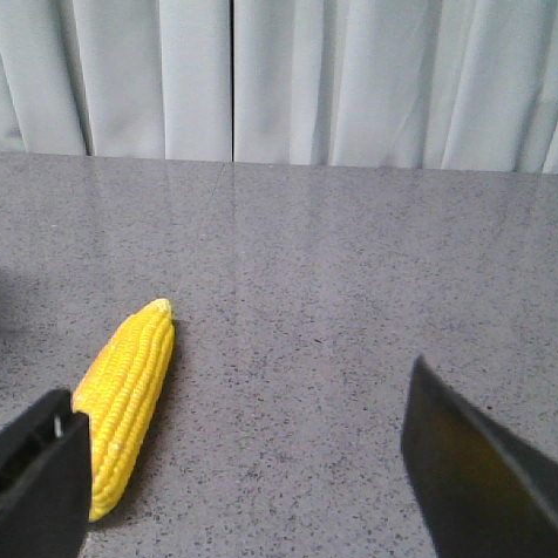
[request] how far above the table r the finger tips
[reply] 20.1 cm
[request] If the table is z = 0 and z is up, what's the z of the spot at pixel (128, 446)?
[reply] 3.4 cm
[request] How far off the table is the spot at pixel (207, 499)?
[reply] 0.0 cm
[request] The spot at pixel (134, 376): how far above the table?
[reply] 4.3 cm
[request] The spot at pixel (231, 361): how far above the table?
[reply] 0.0 cm
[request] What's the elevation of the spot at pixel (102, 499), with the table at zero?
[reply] 2.8 cm
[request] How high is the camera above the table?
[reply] 29.0 cm
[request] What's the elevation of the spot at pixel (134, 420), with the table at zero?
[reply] 3.5 cm
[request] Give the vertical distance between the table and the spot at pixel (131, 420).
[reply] 3.7 cm
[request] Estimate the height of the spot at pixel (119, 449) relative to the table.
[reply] 3.8 cm
